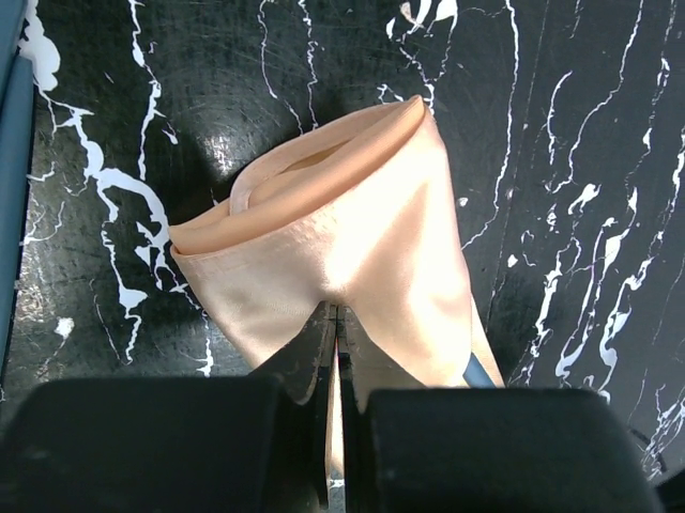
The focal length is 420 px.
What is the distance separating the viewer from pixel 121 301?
13.4 centimetres

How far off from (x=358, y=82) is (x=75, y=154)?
3.55 inches

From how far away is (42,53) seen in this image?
10.5cm

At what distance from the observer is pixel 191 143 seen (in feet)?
0.417

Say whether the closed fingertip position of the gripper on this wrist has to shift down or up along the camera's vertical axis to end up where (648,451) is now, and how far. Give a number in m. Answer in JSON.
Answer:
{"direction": "down", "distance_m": 0.152}

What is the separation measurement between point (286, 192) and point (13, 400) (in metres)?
0.109

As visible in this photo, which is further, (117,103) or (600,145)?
(600,145)

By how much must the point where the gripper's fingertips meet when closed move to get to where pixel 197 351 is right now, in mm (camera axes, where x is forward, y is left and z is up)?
(2, 51, -14)

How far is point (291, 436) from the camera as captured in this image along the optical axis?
4.7 centimetres

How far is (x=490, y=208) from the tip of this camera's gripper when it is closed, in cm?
9.0

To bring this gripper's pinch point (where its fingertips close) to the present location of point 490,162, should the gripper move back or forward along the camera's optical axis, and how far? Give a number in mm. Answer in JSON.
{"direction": "forward", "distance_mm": 31}

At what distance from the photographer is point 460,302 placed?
0.482 ft

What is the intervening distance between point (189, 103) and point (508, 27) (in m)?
0.125

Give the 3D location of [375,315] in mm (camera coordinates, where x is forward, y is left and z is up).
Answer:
(134, -10, -18)

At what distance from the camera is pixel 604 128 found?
203 mm

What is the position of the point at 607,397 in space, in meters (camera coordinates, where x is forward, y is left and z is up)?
(0.301, -0.192, -0.100)

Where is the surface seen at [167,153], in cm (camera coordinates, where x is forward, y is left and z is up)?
(12.5, 5.3, 3.2)

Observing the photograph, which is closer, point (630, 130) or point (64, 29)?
point (64, 29)

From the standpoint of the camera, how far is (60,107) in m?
0.110

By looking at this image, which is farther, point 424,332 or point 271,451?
point 424,332

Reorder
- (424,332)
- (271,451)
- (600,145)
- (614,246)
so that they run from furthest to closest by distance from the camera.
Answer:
1. (614,246)
2. (600,145)
3. (424,332)
4. (271,451)

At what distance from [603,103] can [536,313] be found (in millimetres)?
111

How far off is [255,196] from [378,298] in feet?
0.166

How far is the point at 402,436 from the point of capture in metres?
0.032

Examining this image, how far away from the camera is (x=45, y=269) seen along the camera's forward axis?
0.122m

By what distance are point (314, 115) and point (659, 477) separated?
0.485 m

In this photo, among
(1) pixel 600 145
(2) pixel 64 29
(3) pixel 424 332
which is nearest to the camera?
(2) pixel 64 29
